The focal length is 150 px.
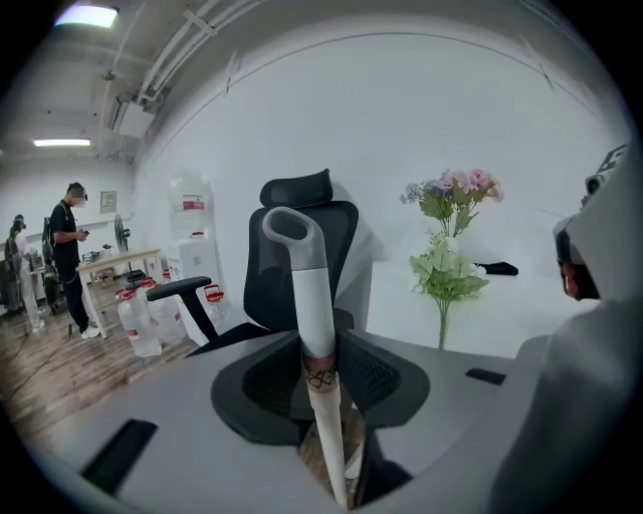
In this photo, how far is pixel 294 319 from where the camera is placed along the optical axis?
2.015ft

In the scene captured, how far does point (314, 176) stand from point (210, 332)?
83.2 centimetres

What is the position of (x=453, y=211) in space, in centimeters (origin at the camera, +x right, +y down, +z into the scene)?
(37.1, -12.6, 32.9)

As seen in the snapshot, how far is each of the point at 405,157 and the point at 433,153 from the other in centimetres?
12.9

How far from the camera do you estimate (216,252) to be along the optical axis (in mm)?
1059

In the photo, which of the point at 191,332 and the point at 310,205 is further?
the point at 191,332

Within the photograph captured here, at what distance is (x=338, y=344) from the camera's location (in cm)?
9.5

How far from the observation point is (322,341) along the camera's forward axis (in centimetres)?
8.9

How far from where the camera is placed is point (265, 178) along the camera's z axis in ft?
2.578

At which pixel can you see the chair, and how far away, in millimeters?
(262, 271), 680 millimeters

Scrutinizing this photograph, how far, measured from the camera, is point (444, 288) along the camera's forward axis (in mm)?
257

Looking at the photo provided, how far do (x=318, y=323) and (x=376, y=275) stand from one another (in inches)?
15.59

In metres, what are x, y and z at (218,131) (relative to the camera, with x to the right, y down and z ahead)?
(-0.801, -1.003, 0.858)

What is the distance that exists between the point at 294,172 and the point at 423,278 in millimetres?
739

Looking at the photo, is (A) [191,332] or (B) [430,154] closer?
(B) [430,154]

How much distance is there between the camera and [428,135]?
464 millimetres

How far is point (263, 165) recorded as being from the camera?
2.540ft

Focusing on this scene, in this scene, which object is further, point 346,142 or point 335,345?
point 346,142
